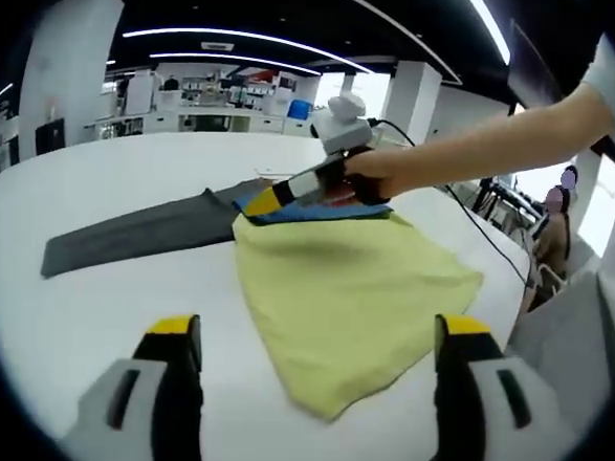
what is distance of the surface at column 271, row 297 to the camera
Answer in mm. -> 221
Which is closer to where the photo was taken from, the surface at column 333, row 157 or the surface at column 159, row 263? -> surface at column 159, row 263
how far away is the surface at column 315, row 71 from the camera in this shot
Answer in mm. -> 5914
The surface at column 423, row 382 is how far from the camera in mm? -> 153
Which lies at the greater depth: the surface at column 375, row 61 or the surface at column 262, row 291? -> surface at column 375, row 61
need distance the surface at column 262, row 291 to the surface at column 423, row 382
Answer in mm. -> 192
